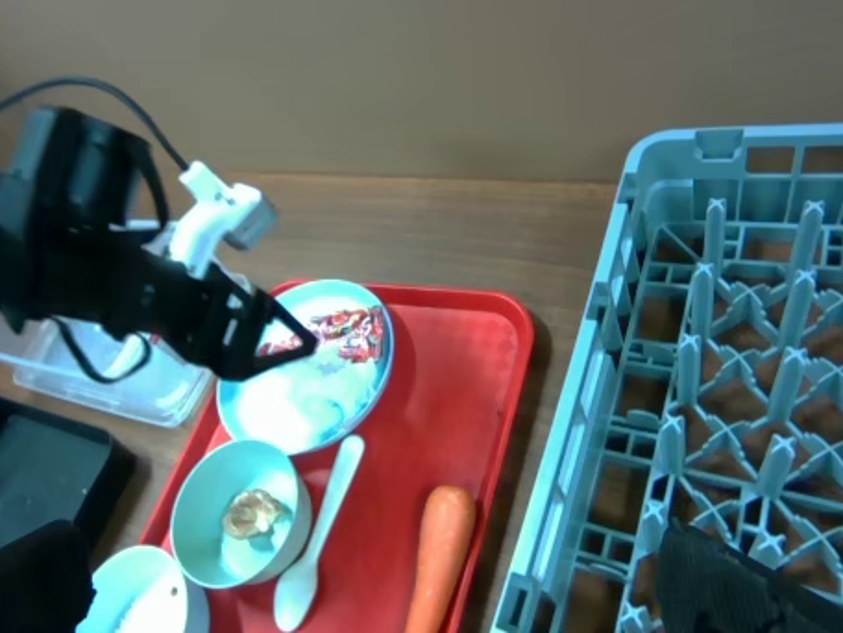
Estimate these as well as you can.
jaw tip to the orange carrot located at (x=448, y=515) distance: 33.4 centimetres
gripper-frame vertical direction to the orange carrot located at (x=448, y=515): down
